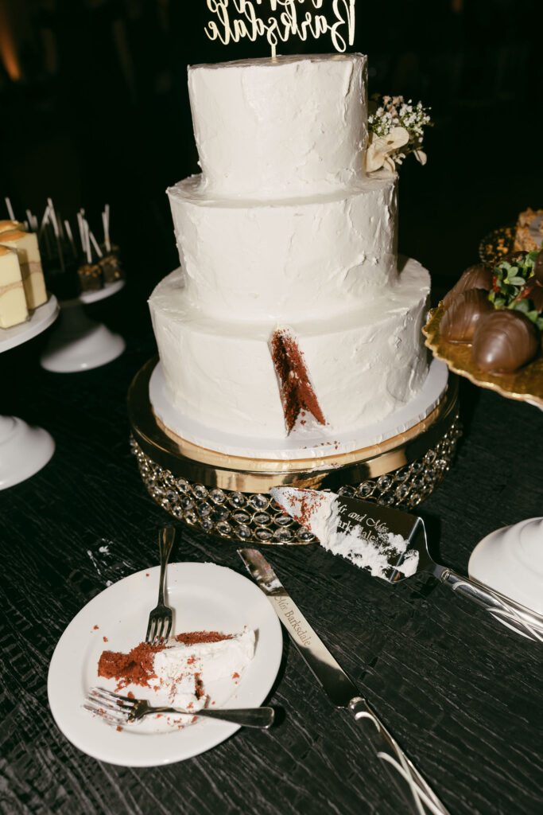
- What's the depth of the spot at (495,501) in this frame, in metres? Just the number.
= 0.792
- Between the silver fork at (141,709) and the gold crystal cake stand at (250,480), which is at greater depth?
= gold crystal cake stand
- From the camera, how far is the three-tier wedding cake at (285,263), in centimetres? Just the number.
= 72.6
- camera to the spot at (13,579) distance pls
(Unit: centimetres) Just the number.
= 76.2
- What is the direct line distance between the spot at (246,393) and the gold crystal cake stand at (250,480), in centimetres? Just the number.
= 8.3
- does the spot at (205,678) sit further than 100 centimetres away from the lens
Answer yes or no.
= No.
